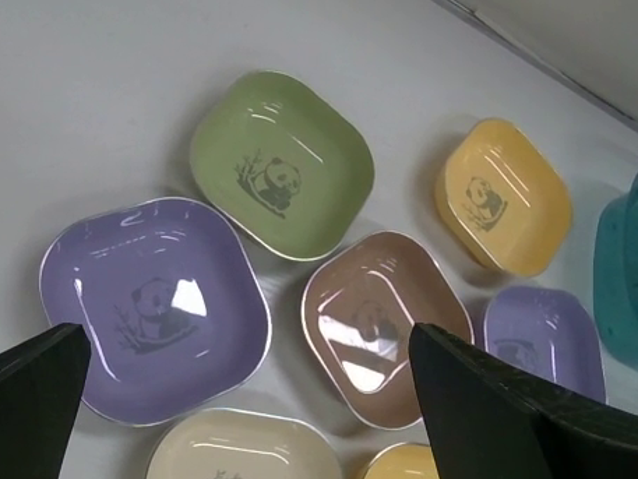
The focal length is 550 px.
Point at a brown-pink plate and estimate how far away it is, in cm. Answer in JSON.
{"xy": [365, 299], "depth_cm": 46.7}
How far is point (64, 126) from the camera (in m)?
0.40
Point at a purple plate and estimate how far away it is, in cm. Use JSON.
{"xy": [154, 275], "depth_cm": 40.2}
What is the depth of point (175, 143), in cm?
43.5
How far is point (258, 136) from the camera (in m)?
0.47
